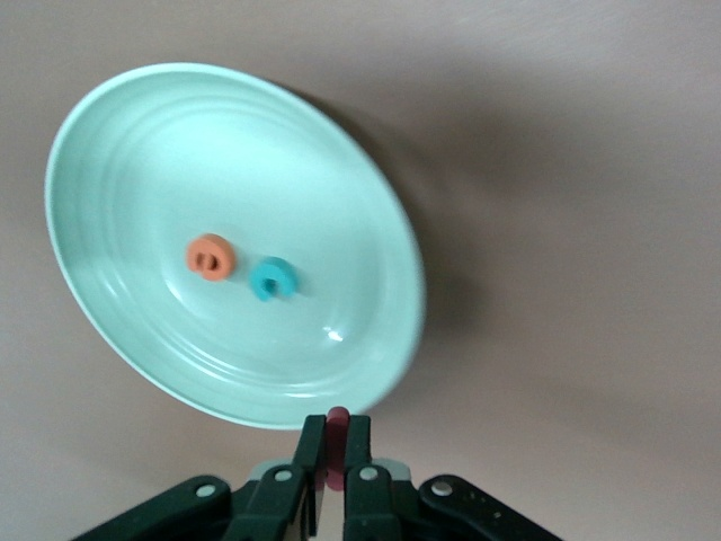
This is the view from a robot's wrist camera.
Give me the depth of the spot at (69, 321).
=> 0.294 meters
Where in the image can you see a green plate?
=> (136, 148)
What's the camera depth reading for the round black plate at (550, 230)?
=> Not visible
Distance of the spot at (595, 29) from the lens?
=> 0.154 meters
